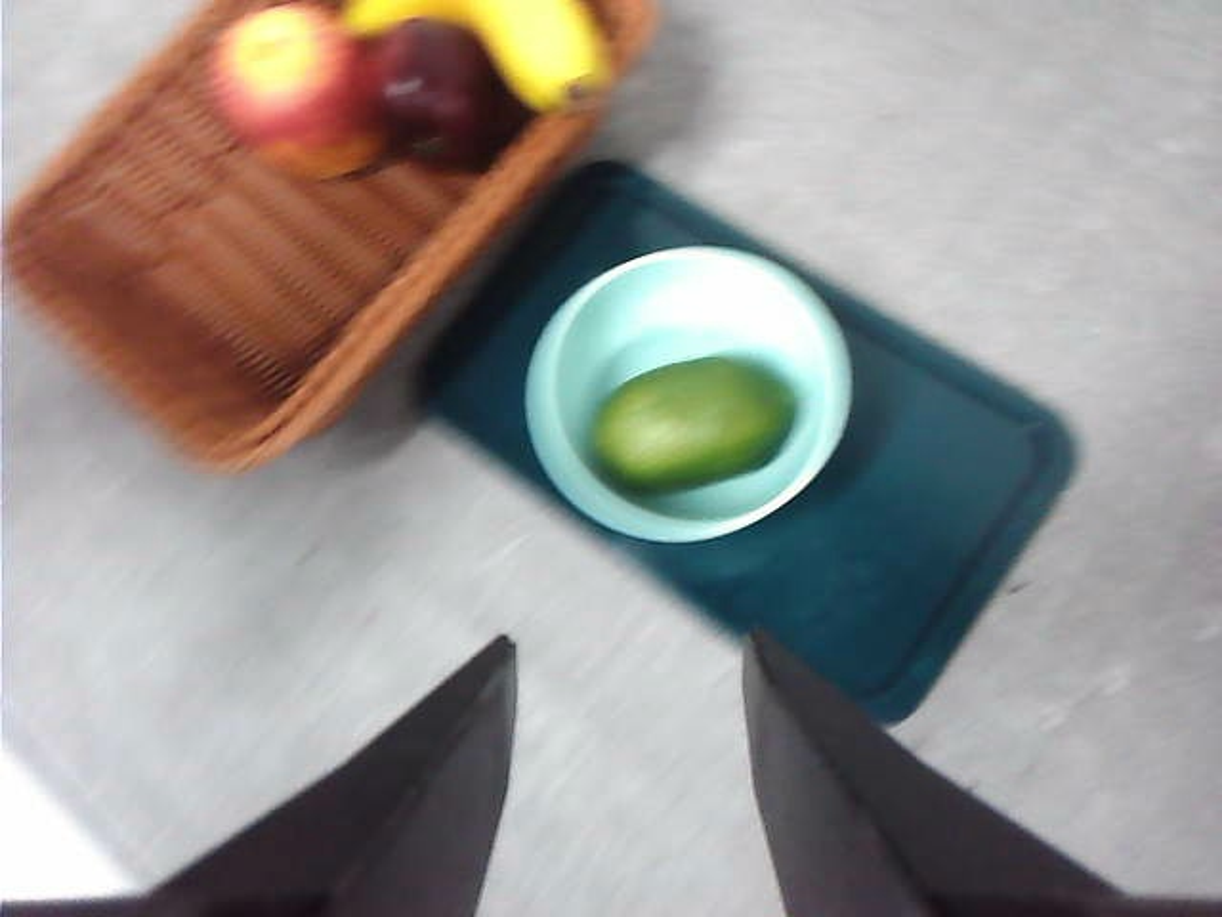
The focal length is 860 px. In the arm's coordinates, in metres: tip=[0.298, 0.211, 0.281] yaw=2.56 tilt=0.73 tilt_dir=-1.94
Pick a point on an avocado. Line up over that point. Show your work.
Avocado: at (690, 423)
Where the gripper would land: (732, 725)
Offset right in the picture ≈ -0.009 m
Offset up in the picture ≈ 0.110 m
Picture right, in the arm's axes = (cos(yaw), sin(yaw)) = (cos(2.56), sin(2.56)) = (-0.836, 0.549)
Picture up, in the arm's axes = (-sin(yaw), cos(yaw)) = (-0.549, -0.836)
Move = offset right × picture right + offset up × picture up = -0.009 × (-0.836, 0.549) + 0.110 × (-0.549, -0.836) = (-0.053, -0.097) m
New position = tip + move = (0.298, 0.211) + (-0.053, -0.097) = (0.245, 0.114) m
Length of the move = √((-0.053)² + (-0.097)²) = 0.111 m
Already lined up (within 0.02 m)? 0.111 ≥ 0.02, so no
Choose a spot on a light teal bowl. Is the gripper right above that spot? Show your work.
Light teal bowl: at (575, 430)
Where the gripper would land: (732, 725)
Offset right in the picture ≈ -0.058 m
Offset up in the picture ≈ 0.116 m
Picture right, in the arm's axes = (cos(yaw), sin(yaw)) = (cos(2.56), sin(2.56)) = (-0.836, 0.549)
Picture up, in the arm's axes = (-sin(yaw), cos(yaw)) = (-0.549, -0.836)
Move = offset right × picture right + offset up × picture up = -0.058 × (-0.836, 0.549) + 0.116 × (-0.549, -0.836) = (-0.015, -0.129) m
New position = tip + move = (0.298, 0.211) + (-0.015, -0.129) = (0.283, 0.082) m
Length of the move = √((-0.015)² + (-0.129)²) = 0.130 m
Lined up (within 0.02 m)? 0.130 ≥ 0.02, so no
